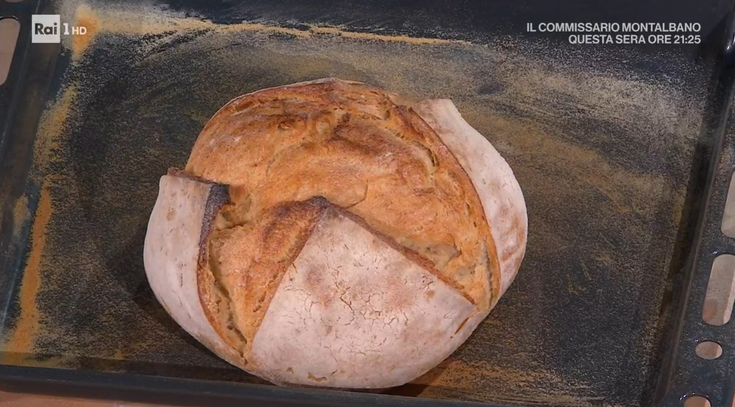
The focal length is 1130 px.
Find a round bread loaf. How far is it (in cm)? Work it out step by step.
Pixel: (335, 234)
Edges: (144, 249), (526, 223)
Apparent size = √((526 − 144)² + (249 − 223)²) = 383 px
Actual size ≈ 24.0 cm
Depth = focal length × actual size / apparent size = 1130 × 24.0 / 383 = 70.8 cm
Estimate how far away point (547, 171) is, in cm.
82.7
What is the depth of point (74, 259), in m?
0.810
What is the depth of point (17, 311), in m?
0.793
